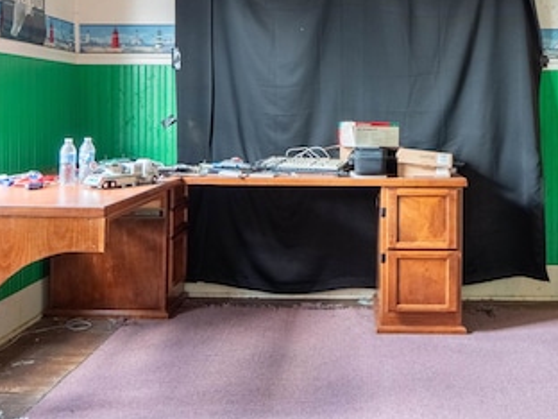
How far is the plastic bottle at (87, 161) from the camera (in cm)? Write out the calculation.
Endpoints: (85, 136), (85, 181)
Physical span ≈ 22.9 cm
Span in pixels = 181 − 136 = 45 px
Focal length ≈ 720 px
Depth = focal length × physical span / span in pixels = 720 × 22.9 / 45 = 366.4 cm
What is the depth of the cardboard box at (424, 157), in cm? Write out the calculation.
Endpoints: (395, 155), (453, 162)
Physical span ≈ 31.7 cm
Span in pixels = √((453 − 395)² + (162 − 155)²) = 58 px
Depth = focal length × physical span / span in pixels = 720 × 31.7 / 58 = 393.5 cm
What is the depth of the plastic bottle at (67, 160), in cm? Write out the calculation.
Endpoints: (68, 137), (67, 184)
Physical span ≈ 22.5 cm
Span in pixels = √((68 − 67)² + (184 − 137)²) = 47 px
Depth = focal length × physical span / span in pixels = 720 × 22.5 / 47 = 344.7 cm
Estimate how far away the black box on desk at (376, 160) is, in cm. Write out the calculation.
Endpoints: (350, 162), (397, 162)
Physical span ≈ 25.3 cm
Span in pixels = 397 − 350 = 47 px
Depth = focal length × physical span / span in pixels = 720 × 25.3 / 47 = 387.6 cm
